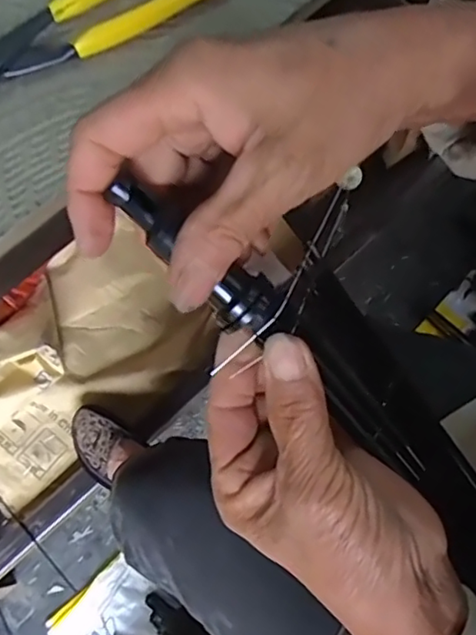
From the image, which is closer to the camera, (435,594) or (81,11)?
(435,594)

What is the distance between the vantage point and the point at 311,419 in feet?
0.67

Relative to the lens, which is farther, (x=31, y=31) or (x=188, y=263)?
(x=31, y=31)

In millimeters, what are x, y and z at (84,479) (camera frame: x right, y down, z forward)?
(-238, 250, 936)

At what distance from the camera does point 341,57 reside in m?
0.17

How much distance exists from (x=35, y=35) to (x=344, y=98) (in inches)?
10.02

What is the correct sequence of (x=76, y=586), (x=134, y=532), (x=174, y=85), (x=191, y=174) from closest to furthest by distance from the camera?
(x=174, y=85)
(x=191, y=174)
(x=134, y=532)
(x=76, y=586)

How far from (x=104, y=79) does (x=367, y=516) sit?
11.12 inches

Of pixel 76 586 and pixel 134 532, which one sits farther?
pixel 76 586

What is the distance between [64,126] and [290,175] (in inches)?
8.16

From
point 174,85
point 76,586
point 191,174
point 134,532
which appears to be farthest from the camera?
point 76,586

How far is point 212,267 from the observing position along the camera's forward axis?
0.630ft

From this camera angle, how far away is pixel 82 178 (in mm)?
195

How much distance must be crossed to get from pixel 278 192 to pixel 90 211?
0.215 feet

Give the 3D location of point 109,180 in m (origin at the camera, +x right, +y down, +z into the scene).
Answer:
(-0.043, -0.046, 0.198)

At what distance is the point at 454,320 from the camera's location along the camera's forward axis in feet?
3.59

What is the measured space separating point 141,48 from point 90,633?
94.1 centimetres

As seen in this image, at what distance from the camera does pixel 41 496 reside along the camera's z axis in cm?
97.7

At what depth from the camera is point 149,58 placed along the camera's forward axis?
0.35 metres

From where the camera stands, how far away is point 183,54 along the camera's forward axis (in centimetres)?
17.4

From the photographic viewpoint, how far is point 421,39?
0.591 ft

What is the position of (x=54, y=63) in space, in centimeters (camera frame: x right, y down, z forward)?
(-10.8, -15.0, 34.8)

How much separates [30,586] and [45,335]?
1.467 feet
